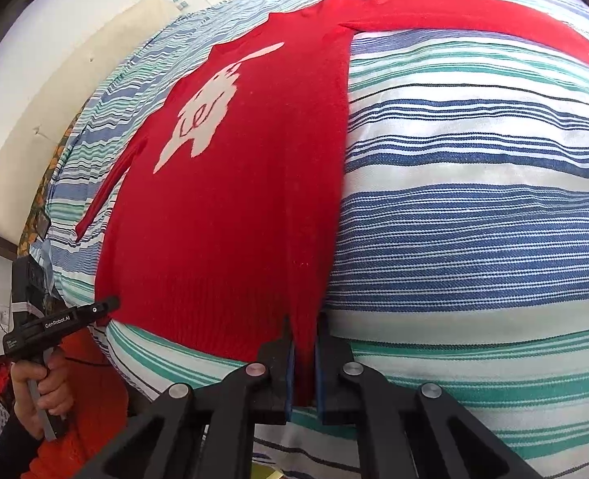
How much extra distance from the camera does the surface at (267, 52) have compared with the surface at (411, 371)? 7.2 in.
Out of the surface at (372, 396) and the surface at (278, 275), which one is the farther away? The surface at (278, 275).
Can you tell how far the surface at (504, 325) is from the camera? 2.3 in.
